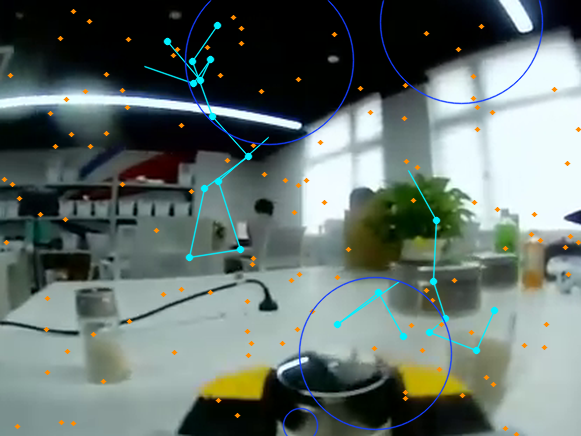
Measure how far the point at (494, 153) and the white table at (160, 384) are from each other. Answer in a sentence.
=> The vector from the point at (494, 153) to the white table at (160, 384) has a length of 108.1 in.
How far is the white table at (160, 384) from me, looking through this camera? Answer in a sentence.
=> The range from the camera to the white table at (160, 384) is 8.9 in.
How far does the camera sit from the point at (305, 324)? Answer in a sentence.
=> The z-distance from the camera to the point at (305, 324) is 17.3 in.
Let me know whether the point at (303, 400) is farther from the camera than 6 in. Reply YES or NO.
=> NO.
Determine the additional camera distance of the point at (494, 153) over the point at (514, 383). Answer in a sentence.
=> Behind the point at (514, 383), at a greater camera distance, sits the point at (494, 153), by 74.6 in.
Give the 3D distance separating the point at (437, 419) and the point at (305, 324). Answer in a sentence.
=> From the point at (437, 419) to the point at (305, 324) it is 15.4 in.
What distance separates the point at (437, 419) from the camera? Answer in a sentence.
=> From the viewpoint of this photo, the point at (437, 419) is 2.5 in away.
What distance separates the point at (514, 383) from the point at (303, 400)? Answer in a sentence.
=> The point at (303, 400) lies at a distance from the point at (514, 383) of about 9.1 in.
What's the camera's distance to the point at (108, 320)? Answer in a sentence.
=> From the viewpoint of this photo, the point at (108, 320) is 8.9 in away.
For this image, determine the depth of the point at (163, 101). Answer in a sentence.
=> The point at (163, 101) sits 125.0 in from the camera.
